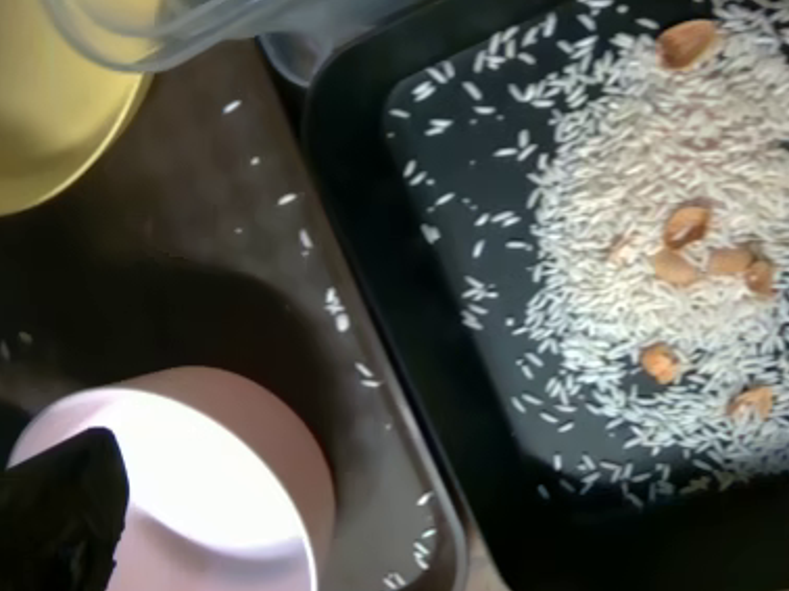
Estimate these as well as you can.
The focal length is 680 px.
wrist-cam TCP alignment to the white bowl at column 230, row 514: left: 3.5 in / down: 5.6 in
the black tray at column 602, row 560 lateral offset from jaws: right: 2.0 in
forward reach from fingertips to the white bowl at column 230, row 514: 5.1 in
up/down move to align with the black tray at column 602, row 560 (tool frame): down: 4.7 in
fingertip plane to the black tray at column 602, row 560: 3.5 in
